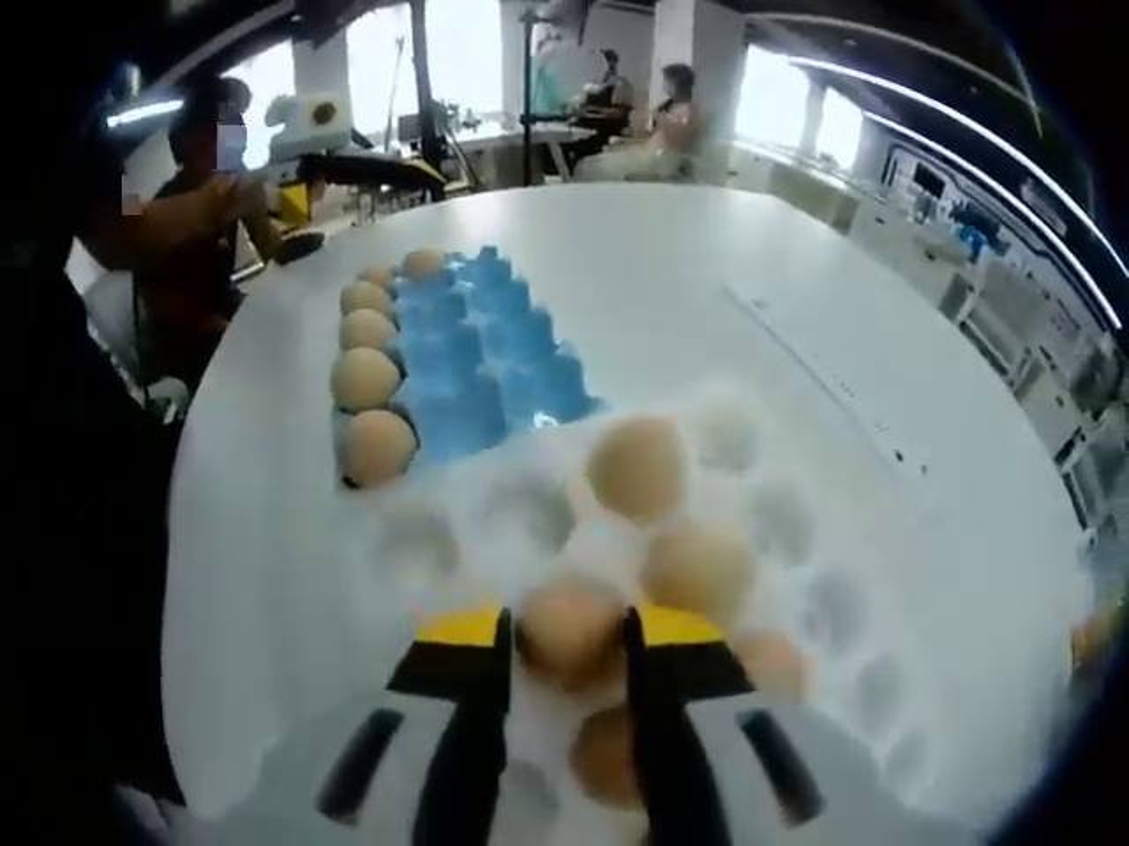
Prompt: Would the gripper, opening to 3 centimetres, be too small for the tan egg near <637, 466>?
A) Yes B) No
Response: A

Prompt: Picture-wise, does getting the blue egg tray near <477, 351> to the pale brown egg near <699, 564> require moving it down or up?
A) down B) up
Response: A

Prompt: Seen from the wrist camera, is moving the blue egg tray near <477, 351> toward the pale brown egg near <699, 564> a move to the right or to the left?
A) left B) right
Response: B

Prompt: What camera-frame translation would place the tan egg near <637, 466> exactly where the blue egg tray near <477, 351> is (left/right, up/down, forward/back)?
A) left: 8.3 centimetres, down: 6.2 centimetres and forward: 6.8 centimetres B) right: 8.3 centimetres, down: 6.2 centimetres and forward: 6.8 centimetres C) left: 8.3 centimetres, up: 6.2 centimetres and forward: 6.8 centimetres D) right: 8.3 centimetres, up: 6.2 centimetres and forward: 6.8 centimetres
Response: C

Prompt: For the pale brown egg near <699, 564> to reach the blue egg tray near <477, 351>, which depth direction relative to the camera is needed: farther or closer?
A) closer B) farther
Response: B

